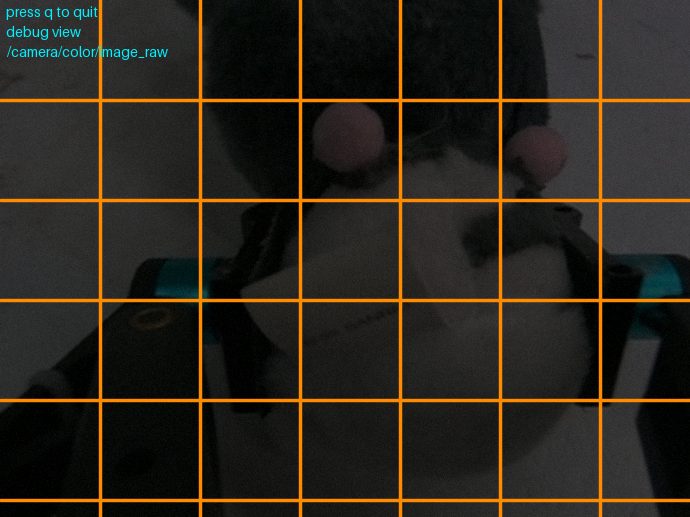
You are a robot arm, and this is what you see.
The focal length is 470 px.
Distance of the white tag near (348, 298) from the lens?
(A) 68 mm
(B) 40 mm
A
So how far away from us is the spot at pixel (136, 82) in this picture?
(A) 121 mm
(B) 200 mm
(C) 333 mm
A
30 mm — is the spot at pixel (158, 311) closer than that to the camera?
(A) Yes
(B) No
B
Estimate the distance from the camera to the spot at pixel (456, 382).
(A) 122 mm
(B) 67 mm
B
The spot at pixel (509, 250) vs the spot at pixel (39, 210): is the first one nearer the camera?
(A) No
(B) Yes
B
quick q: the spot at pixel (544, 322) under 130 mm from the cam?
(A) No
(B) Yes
B
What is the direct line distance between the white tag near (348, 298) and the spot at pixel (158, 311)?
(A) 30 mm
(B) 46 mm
A
